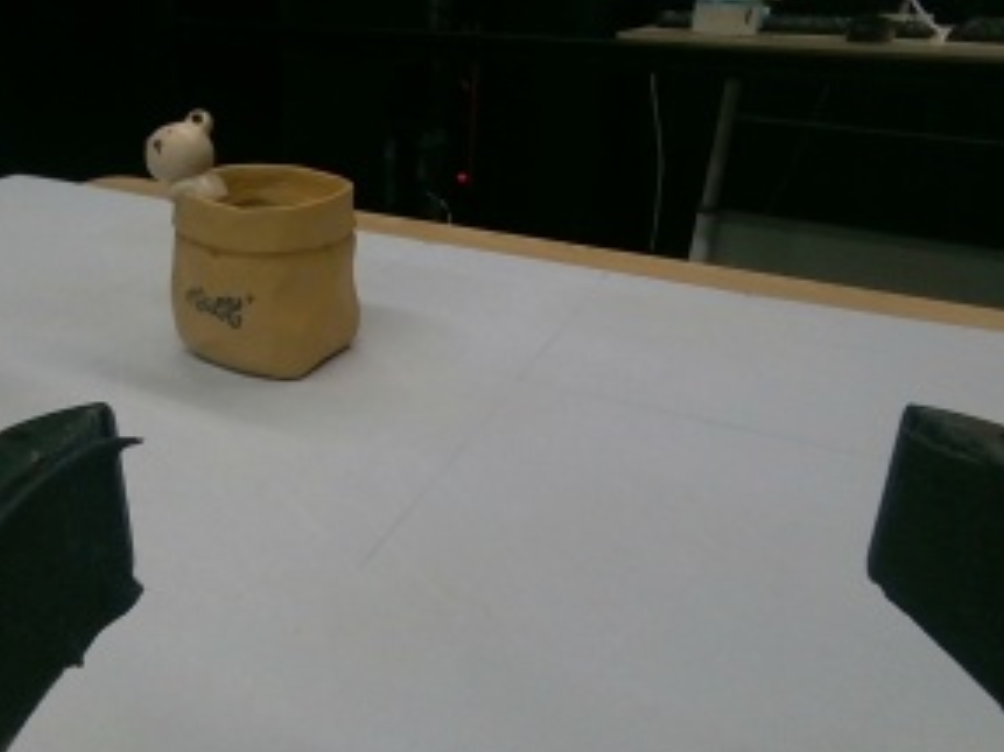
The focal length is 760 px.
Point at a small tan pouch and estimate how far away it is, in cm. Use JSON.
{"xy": [267, 267], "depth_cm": 30.7}
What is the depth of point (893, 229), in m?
1.532
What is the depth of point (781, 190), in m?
1.597
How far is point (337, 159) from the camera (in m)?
1.639
